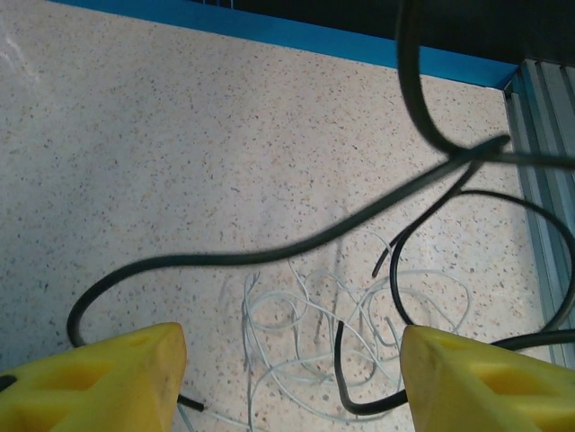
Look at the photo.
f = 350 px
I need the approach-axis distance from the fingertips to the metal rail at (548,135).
29 centimeters

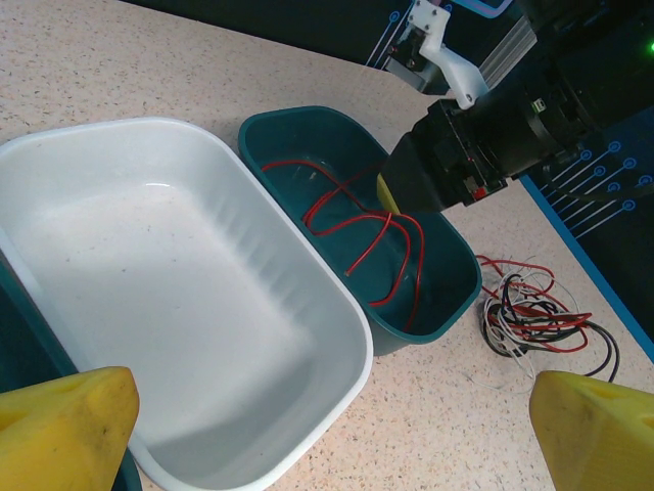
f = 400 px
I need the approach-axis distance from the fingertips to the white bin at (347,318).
16 centimeters

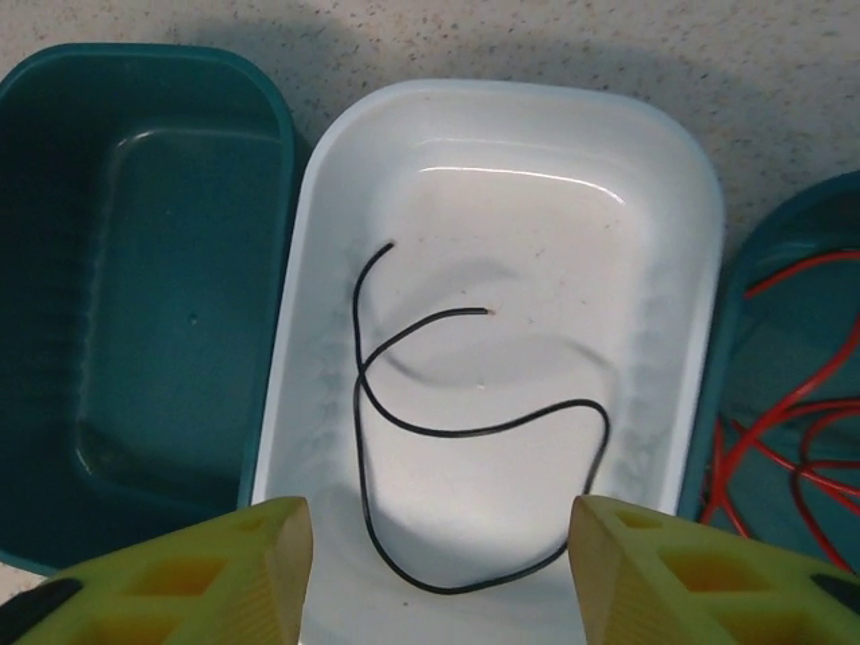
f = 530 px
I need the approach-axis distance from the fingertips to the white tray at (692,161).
13 centimeters

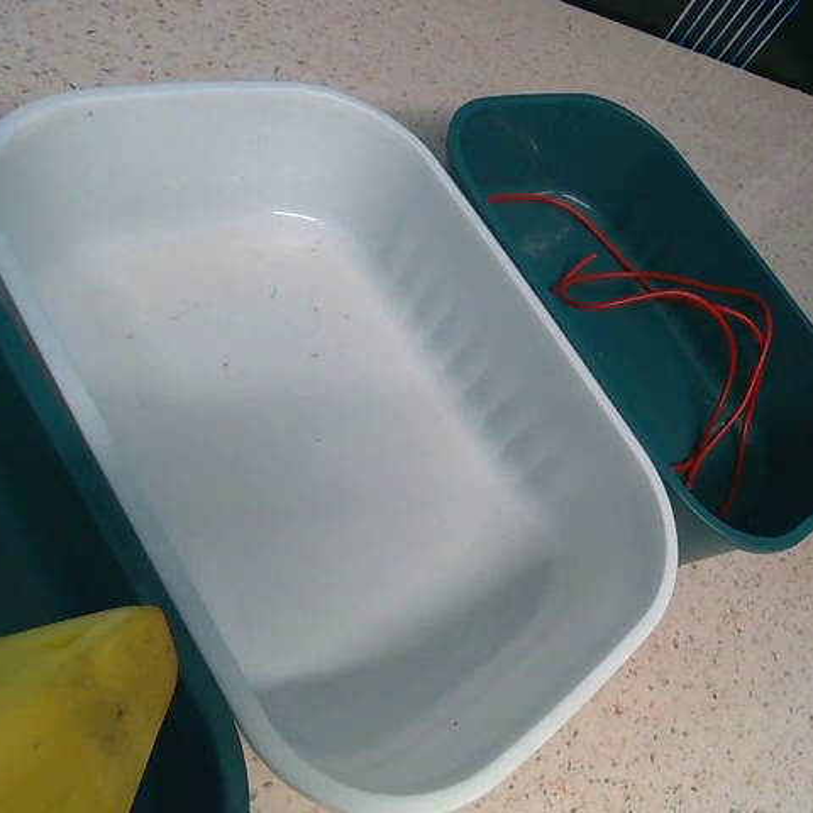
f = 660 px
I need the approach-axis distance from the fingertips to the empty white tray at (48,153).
15 centimeters

